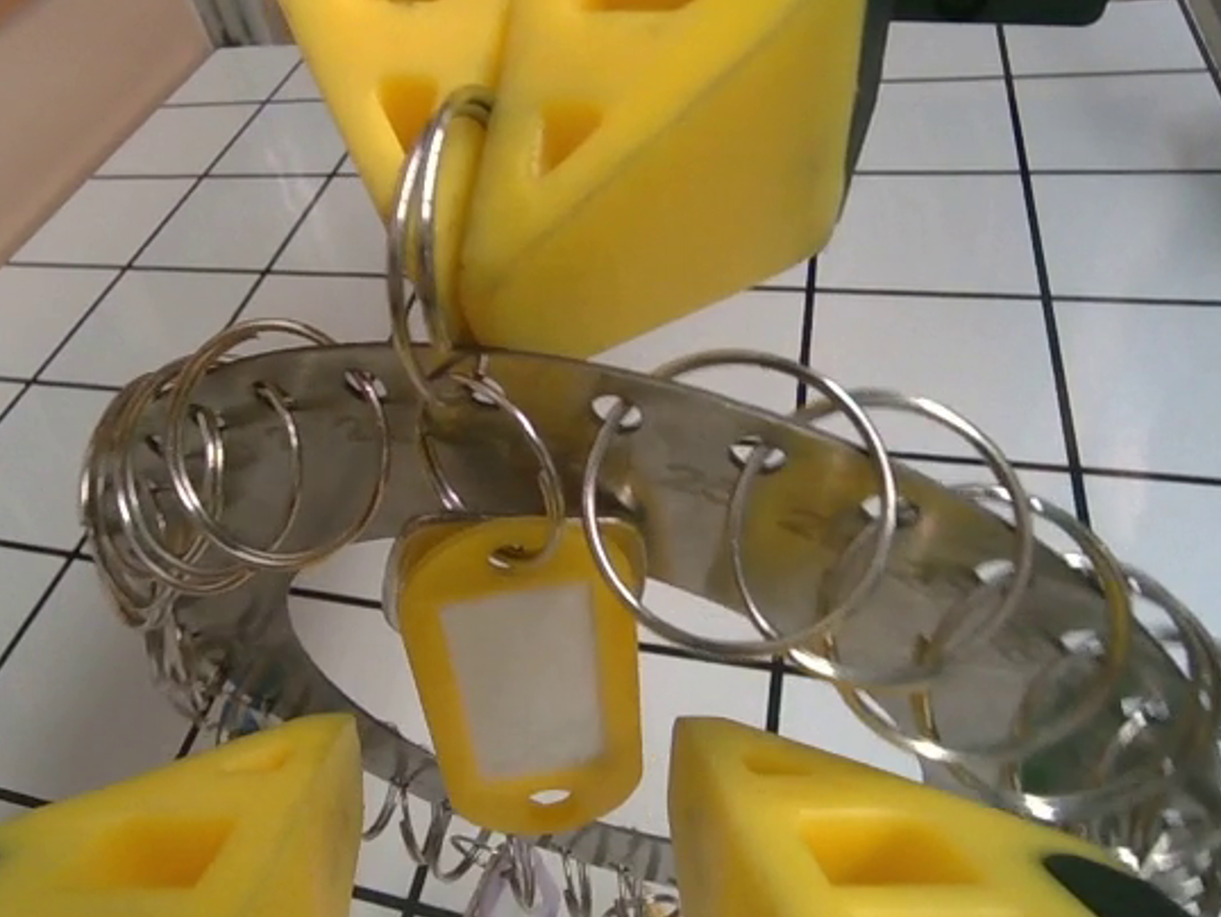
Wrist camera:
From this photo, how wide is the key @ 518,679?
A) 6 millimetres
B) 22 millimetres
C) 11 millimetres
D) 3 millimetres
B
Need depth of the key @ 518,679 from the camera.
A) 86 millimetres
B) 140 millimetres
A
